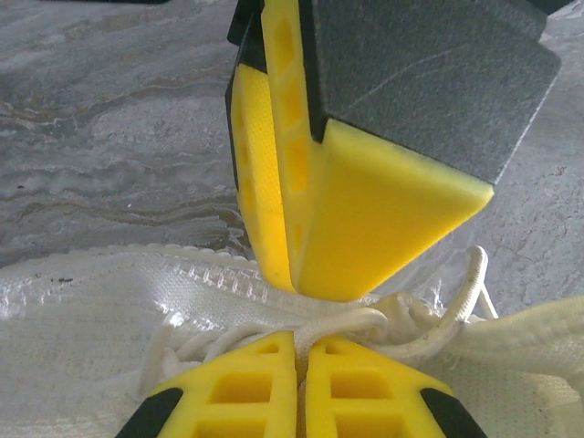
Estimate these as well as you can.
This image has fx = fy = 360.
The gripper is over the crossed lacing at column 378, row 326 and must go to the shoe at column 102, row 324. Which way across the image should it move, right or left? left
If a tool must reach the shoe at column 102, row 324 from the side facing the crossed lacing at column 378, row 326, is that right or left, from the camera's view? right
